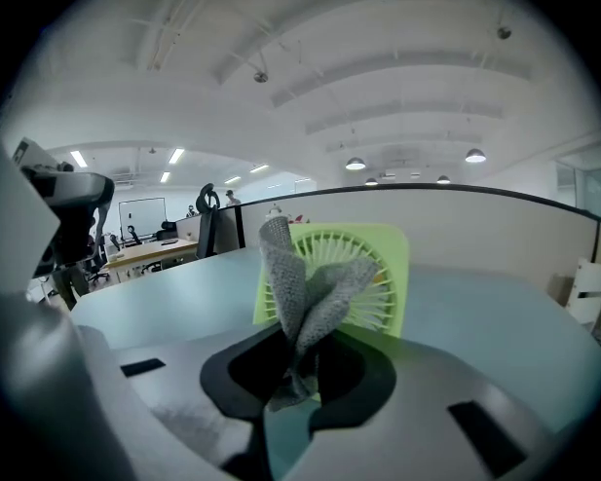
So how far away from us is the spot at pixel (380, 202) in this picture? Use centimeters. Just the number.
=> 41.7
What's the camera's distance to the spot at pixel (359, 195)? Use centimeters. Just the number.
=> 45.0
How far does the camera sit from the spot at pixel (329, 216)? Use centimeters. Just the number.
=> 52.1
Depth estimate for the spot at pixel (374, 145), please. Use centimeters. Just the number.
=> 407.0
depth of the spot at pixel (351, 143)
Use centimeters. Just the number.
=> 415.3
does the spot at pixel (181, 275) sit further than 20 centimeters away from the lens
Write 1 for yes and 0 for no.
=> 1
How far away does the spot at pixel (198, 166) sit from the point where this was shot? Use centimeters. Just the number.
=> 452.3
